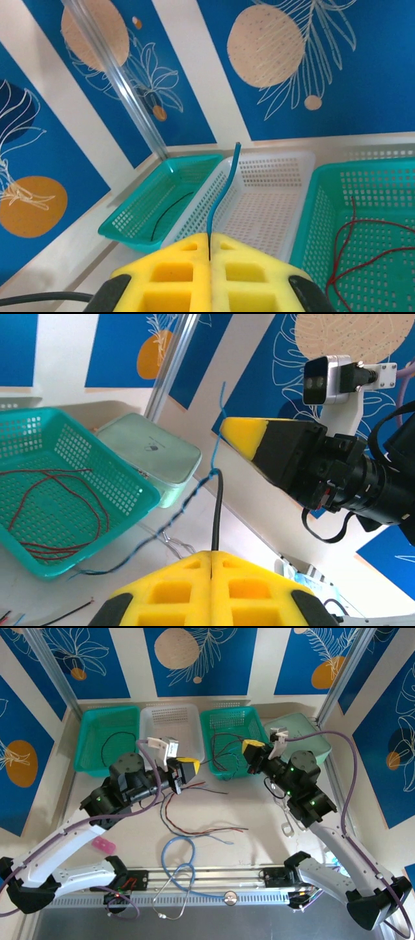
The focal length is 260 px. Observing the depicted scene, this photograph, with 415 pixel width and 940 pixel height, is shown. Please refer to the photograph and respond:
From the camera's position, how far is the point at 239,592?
0.073 meters

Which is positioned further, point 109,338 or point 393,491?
point 109,338

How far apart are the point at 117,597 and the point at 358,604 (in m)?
0.853

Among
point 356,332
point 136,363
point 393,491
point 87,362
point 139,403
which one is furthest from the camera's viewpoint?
point 139,403

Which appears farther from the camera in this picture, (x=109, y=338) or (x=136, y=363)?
(x=136, y=363)

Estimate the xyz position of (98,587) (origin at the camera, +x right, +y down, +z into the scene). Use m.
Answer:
(-0.191, 0.205, 0.441)

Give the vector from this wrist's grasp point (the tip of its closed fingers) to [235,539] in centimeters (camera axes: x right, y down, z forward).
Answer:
(7.1, 15.2, 59.3)

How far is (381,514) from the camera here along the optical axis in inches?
9.42

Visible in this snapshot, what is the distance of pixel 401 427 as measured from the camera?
0.233 m

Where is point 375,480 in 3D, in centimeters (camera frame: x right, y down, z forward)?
(15.1, 1.0, 22.8)

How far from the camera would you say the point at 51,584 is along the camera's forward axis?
41.2 centimetres

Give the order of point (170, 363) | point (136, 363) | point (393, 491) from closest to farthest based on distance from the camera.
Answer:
point (393, 491) → point (136, 363) → point (170, 363)

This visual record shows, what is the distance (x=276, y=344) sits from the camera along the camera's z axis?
65.9 centimetres

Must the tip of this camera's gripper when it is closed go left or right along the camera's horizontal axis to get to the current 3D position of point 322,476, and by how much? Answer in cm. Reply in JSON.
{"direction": "right", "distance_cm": 8.8}

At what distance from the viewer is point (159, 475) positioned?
604mm

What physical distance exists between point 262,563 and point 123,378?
25.60 inches

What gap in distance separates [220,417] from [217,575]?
0.753m

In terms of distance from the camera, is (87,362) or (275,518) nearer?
(87,362)

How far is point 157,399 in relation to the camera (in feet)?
2.920

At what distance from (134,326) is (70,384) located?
8.81 inches

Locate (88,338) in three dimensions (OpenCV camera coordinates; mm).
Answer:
(-281, -307, 594)

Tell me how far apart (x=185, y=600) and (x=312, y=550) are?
0.764m

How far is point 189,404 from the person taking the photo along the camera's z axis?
853 mm

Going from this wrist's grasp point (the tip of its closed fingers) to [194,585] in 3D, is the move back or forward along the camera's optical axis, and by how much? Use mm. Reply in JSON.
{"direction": "back", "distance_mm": 24}

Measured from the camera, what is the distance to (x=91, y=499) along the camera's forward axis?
1.861 ft

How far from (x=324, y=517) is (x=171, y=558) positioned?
430mm

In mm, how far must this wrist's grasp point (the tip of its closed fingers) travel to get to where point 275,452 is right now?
138
